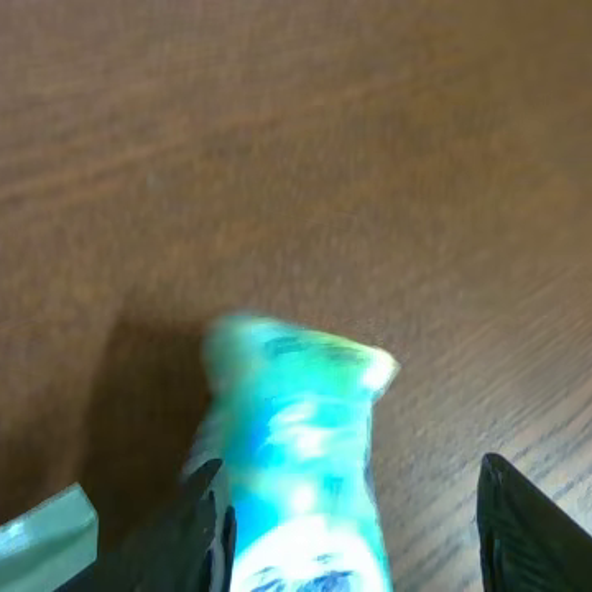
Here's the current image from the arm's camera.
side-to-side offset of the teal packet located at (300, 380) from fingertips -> Probably 1.4 cm to the left.
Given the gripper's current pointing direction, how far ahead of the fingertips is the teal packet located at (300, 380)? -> I'd say 4.4 cm.
